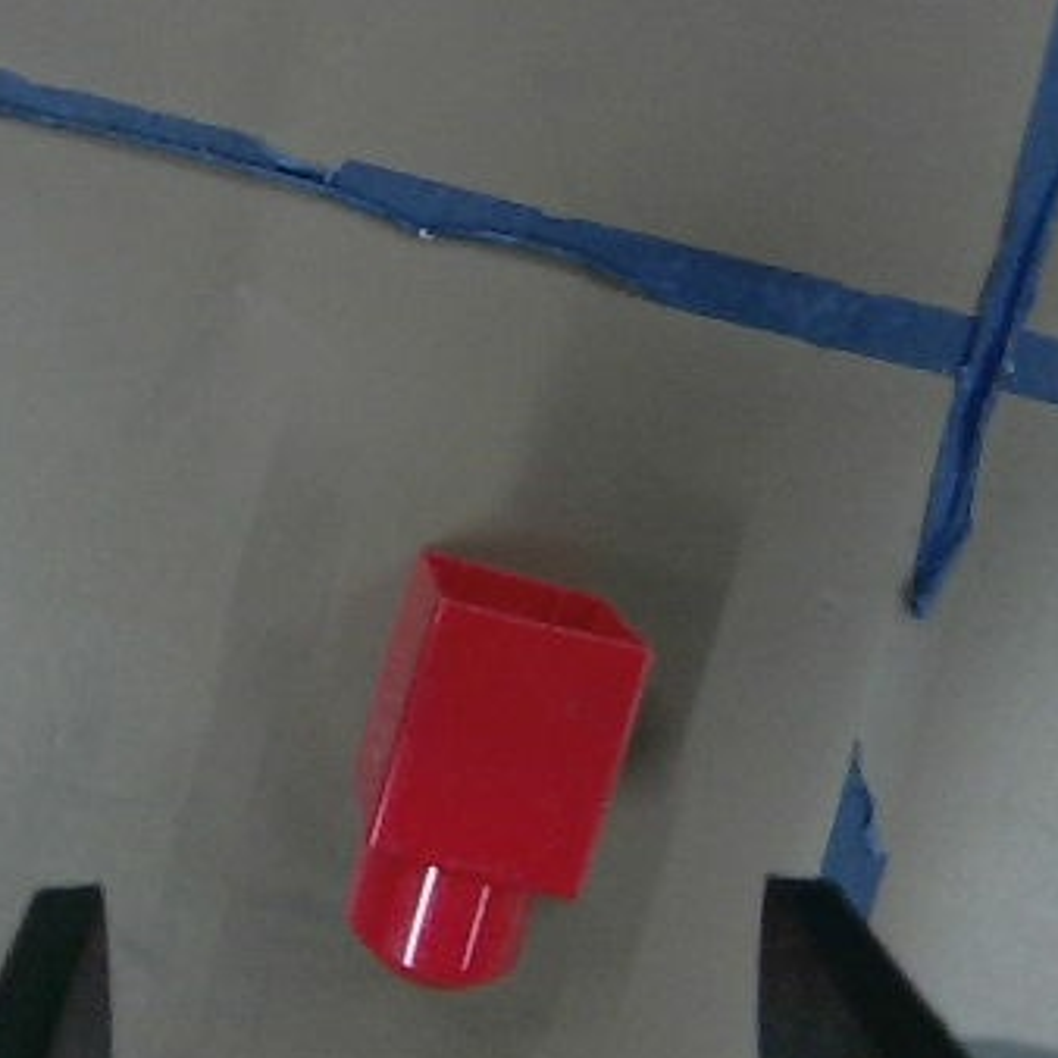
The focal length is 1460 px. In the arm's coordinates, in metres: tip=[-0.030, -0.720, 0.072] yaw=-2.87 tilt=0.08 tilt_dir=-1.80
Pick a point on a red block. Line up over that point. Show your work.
Red block: at (514, 680)
Spot straight below the gripper: (399, 834)
Error right in the image: about 0.016 m
Error up in the image: about 0.020 m
Image right, in the arm's axes = (cos(yaw), sin(yaw)) = (cos(-2.87), sin(-2.87)) = (-0.963, -0.268)
Image up, in the arm's axes = (-sin(yaw), cos(yaw)) = (0.268, -0.963)
Move = error right * image right + error up * image up = 0.016 * (-0.963, -0.268) + 0.020 * (0.268, -0.963) = (-0.010, -0.024) m
Goal = tip + move = (-0.030, -0.720) + (-0.010, -0.024) = (-0.040, -0.744) m
Length of the move = sqrt((-0.010)^2 + (-0.024)^2) = 0.026 m
Lined up before moving (within 0.02 m)? 0.026 >= 0.02, so no
